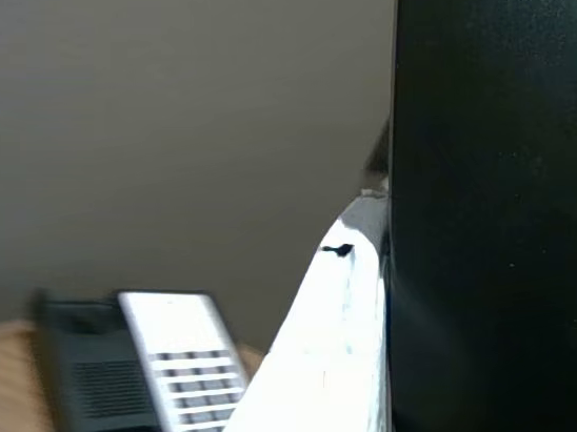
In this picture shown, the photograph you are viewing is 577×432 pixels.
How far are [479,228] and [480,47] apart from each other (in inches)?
0.97

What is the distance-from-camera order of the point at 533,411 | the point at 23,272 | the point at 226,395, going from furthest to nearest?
the point at 23,272
the point at 226,395
the point at 533,411

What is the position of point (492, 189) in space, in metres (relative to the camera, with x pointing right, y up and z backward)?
(0.027, 0.004, -0.088)

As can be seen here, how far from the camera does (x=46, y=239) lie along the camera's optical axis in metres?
0.72

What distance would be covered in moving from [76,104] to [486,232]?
621 mm

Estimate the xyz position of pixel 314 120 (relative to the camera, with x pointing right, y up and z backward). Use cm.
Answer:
(3.4, 11.1, -80.8)

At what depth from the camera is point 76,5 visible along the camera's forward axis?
0.61 metres

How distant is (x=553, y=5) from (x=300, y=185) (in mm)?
766

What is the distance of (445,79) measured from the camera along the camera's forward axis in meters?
0.09

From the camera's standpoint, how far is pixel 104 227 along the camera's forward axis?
0.75 meters

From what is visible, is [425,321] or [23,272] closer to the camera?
[425,321]

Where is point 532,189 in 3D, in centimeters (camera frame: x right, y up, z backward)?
(3.2, 0.4, -8.5)

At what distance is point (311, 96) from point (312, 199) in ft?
0.47

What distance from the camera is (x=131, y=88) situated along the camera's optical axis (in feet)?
2.23

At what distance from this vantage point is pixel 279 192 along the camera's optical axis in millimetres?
842

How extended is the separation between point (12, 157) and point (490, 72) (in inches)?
24.87

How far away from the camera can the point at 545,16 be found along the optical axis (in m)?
0.09

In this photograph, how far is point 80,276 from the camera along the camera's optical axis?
0.76m

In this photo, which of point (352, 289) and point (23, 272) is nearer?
point (352, 289)

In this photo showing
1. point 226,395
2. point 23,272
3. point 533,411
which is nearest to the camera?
point 533,411

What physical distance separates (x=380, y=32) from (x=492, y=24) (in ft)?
2.36

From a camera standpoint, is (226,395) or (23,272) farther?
(23,272)

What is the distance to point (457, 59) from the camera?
92 mm
